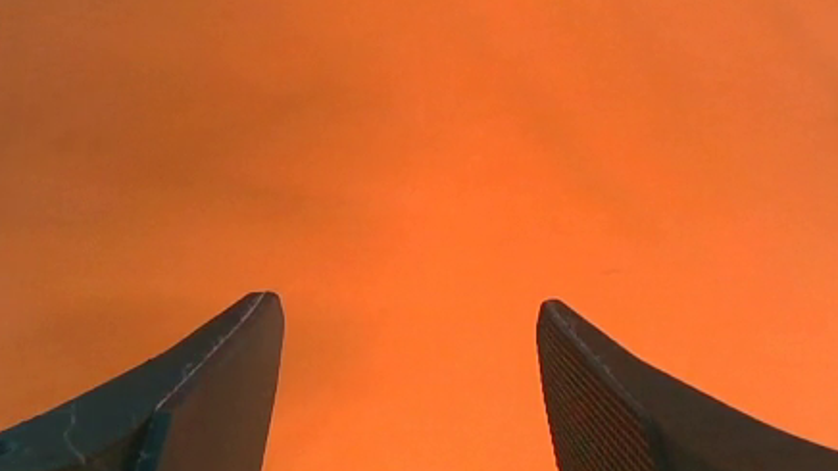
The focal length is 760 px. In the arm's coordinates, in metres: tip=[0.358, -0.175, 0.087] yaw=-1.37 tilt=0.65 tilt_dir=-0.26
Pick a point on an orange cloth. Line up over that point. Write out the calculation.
Orange cloth: at (589, 31)
Spot straight below the gripper: (327, 215)
Error right in the picture ≈ 0.077 m
Error up in the picture ≈ 0.049 m
Picture right, in the arm's axes = (cos(yaw), sin(yaw)) = (cos(-1.37), sin(-1.37)) = (0.199, -0.980)
Picture up, in the arm's axes = (-sin(yaw), cos(yaw)) = (0.980, 0.199)
Move = error right × picture right + error up × picture up = 0.077 × (0.199, -0.980) + 0.049 × (0.980, 0.199) = (0.063, -0.066) m
Target = tip + move = (0.358, -0.175) + (0.063, -0.066) = (0.421, -0.241) m
Length of the move = √(0.063² + (-0.066)²) = 0.091 m
Already lined up (within 0.02 m)? 0.091 ≥ 0.02, so no
